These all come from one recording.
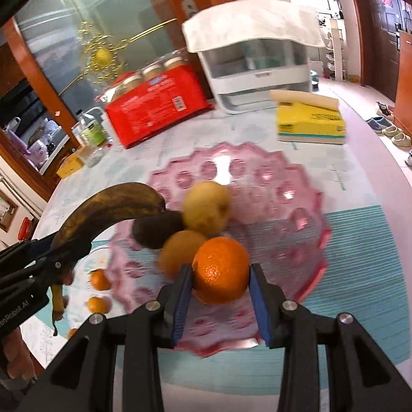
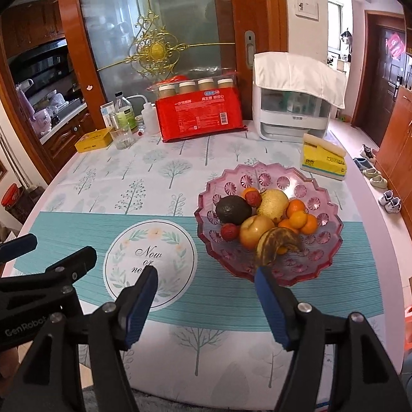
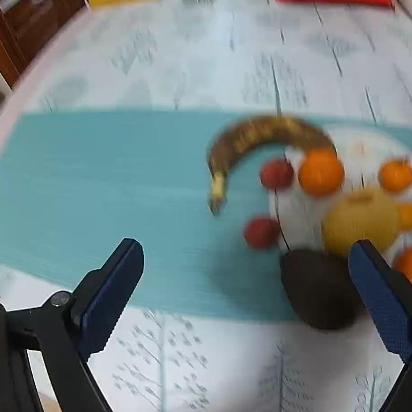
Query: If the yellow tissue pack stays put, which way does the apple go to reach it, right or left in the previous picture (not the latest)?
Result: Right.
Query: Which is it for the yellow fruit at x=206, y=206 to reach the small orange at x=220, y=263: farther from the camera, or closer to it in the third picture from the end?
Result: Closer.
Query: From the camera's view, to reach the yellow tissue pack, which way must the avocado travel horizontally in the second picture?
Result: Right.
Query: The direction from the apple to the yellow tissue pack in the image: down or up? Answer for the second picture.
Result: Up.
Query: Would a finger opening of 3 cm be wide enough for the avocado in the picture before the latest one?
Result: No.
